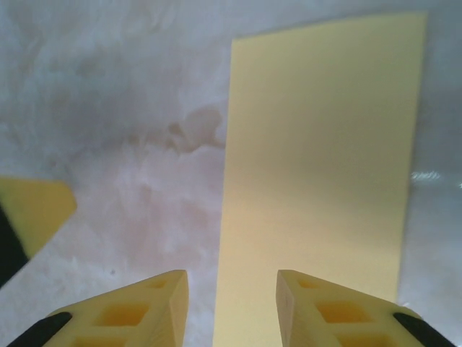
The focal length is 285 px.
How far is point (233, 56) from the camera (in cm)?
16.5
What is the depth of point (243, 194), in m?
0.165
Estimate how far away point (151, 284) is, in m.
0.073
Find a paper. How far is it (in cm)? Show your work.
Pixel: (325, 159)
Endpoints: (224, 174), (408, 185)
Apparent size = sqrt((408 - 224)^2 + (185 - 174)^2) = 184 px
Real size ≈ 9.4 cm
Distance = focal length * real size / apparent size = 285 * 9.4 / 184 = 14.6 cm
